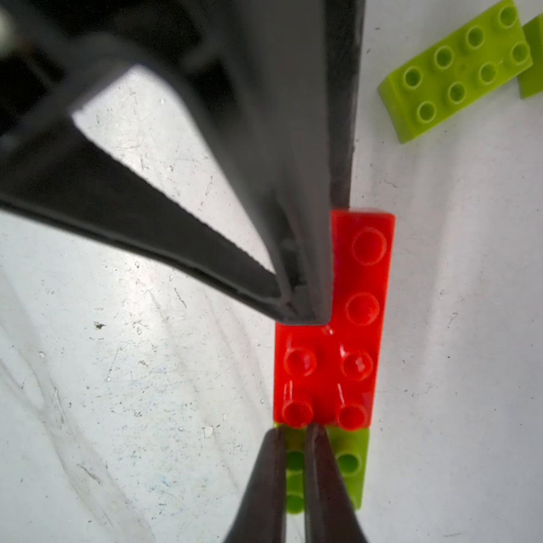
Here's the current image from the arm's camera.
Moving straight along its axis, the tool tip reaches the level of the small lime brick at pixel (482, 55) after four inches.
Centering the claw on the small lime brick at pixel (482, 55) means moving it three inches to the right and four inches up.
